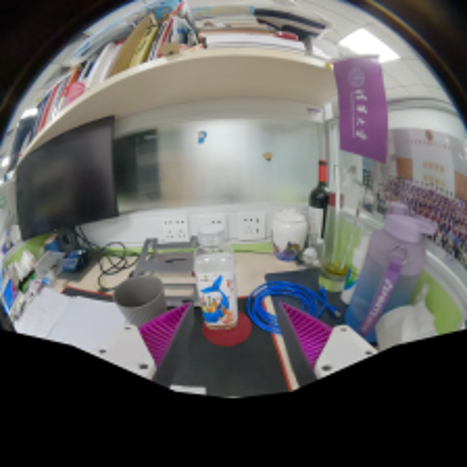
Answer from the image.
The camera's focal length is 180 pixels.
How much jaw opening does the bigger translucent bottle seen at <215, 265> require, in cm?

5.2 cm

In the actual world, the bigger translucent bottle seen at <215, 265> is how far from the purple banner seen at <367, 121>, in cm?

31.8 cm

